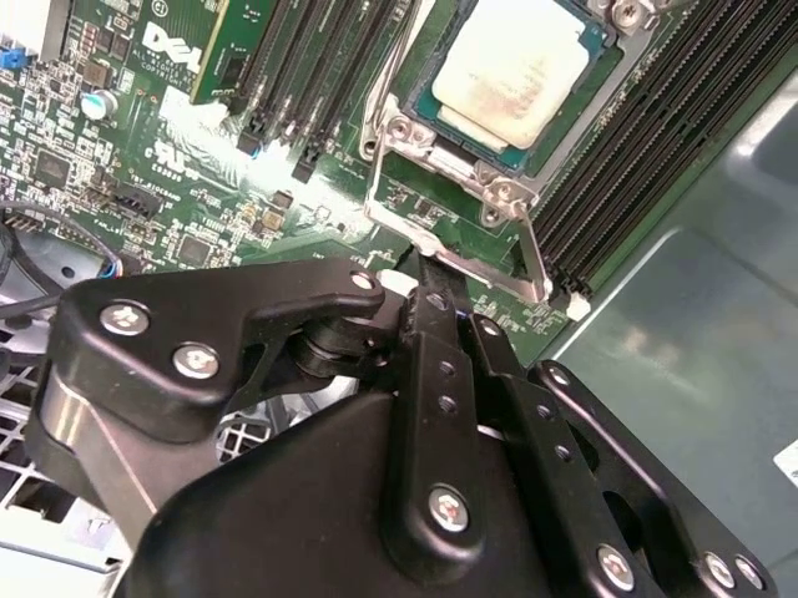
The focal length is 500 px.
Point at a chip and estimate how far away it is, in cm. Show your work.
Position in the image: (51, 173)
Edge pixels: (37, 165), (68, 173)
Size in pixels = √((68 − 37)² + (173 − 165)²) = 32 px
True size ≈ 1.1 cm
Depth = focal length × true size ÷ size in pixels = 500 × 1.1 ÷ 32 = 17.2 cm
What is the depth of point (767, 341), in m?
0.146
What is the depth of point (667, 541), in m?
0.085
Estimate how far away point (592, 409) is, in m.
0.111
